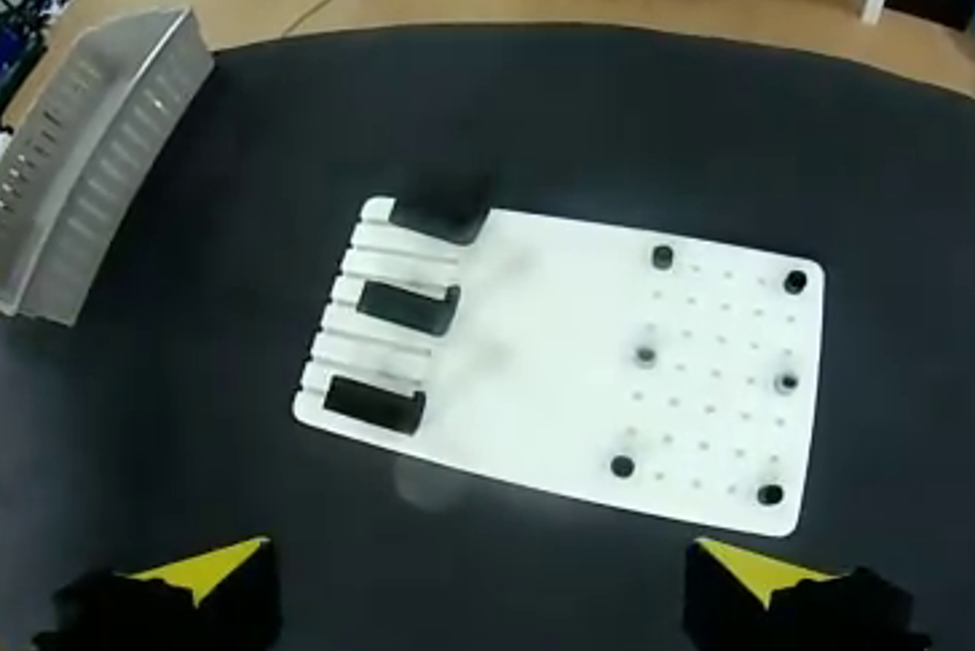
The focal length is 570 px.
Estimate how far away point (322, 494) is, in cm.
32.2
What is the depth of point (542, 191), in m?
0.35
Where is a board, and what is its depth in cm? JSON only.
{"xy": [582, 357], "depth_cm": 30.9}
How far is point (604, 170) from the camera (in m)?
0.35
